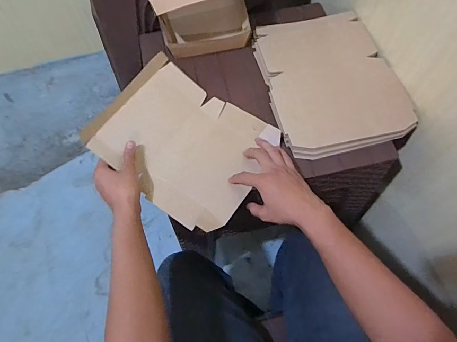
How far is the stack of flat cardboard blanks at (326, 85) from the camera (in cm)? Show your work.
Edge pixels: (312, 19), (354, 150)
Physical size: about 28.7 cm
Apparent size = sqrt((354 - 312)^2 + (150 - 19)^2) = 138 px
Focal length: about 330 px
Depth = focal length * physical size / apparent size = 330 * 28.7 / 138 = 68.6 cm
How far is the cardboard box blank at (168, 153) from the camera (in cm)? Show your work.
Edge pixels: (118, 96), (250, 191)
Physical size: about 31.1 cm
Apparent size = sqrt((250 - 118)^2 + (191 - 96)^2) = 163 px
Depth = focal length * physical size / apparent size = 330 * 31.1 / 163 = 63.0 cm
